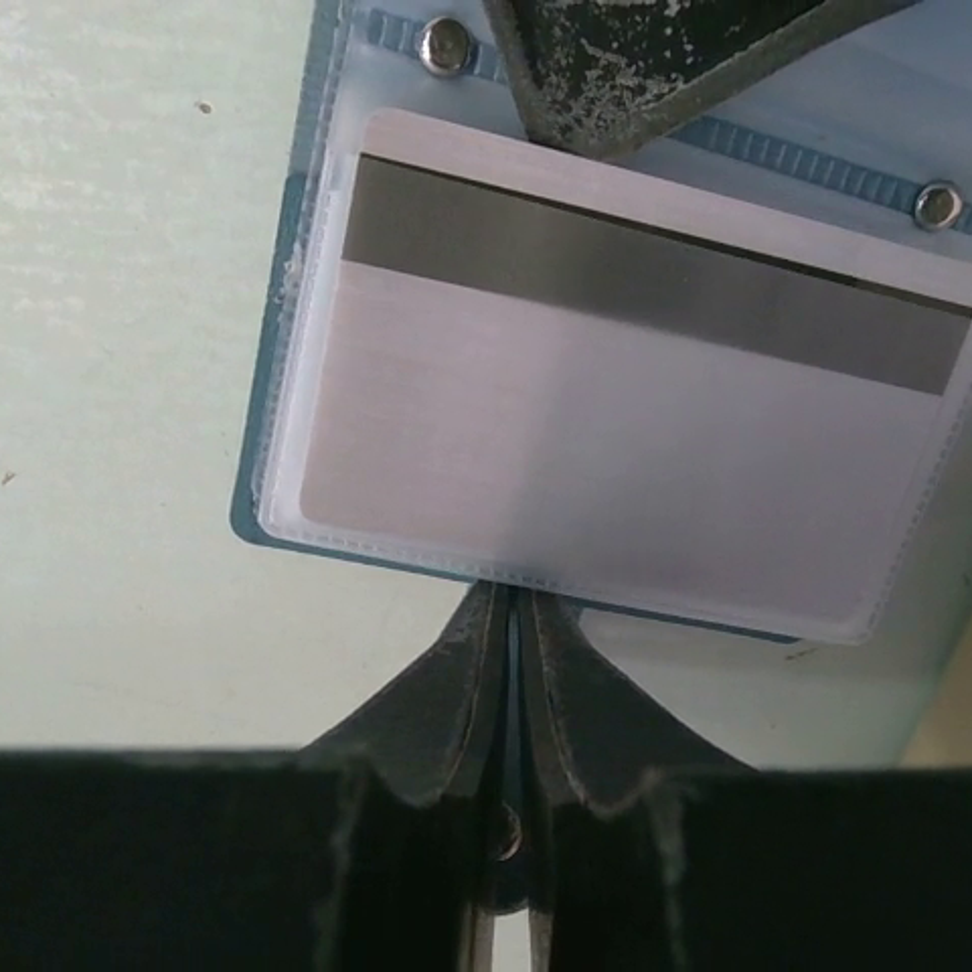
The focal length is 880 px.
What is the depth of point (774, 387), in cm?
11.8
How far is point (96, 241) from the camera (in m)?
0.120
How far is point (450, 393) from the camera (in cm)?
11.5
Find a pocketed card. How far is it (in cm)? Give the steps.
Position in the image: (628, 375)
Opposite edges: (293, 313), (931, 483)
Apparent span = √((931 − 293)² + (483 − 313)²) = 660 px
Actual span ≈ 9.2 cm
Distance from the camera = focal length × actual span / apparent span = 880 × 9.2 / 660 = 12.3 cm
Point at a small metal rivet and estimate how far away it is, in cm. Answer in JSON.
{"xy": [444, 41], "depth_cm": 10.8}
